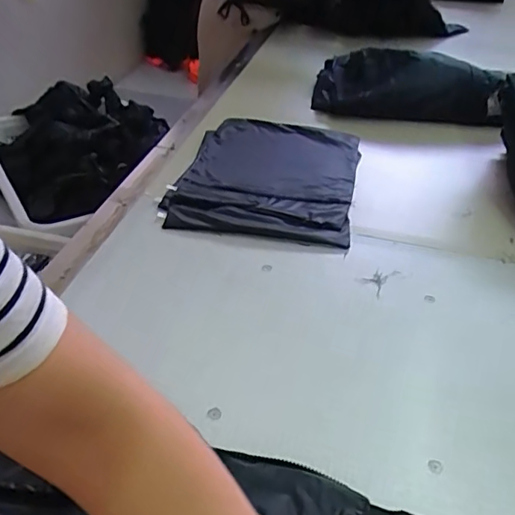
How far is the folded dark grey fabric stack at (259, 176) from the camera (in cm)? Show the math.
Opposite edges: (159, 203), (349, 224)
Actual size: about 32.2 cm
Size in the image = sqrt((349 - 159)^2 + (224 - 203)^2) = 191 px
Focal length: about 520 px
Depth = focal length * actual size / size in the image = 520 * 32.2 / 191 = 87.7 cm
